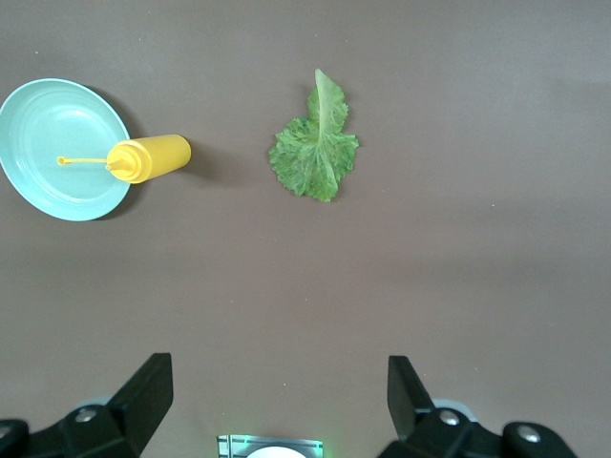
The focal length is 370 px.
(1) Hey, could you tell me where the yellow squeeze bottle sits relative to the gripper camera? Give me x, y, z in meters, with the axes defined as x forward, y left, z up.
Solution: [0.396, 0.180, 0.077]
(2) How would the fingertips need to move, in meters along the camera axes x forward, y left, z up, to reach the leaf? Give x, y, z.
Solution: [0.351, -0.017, 0.165]
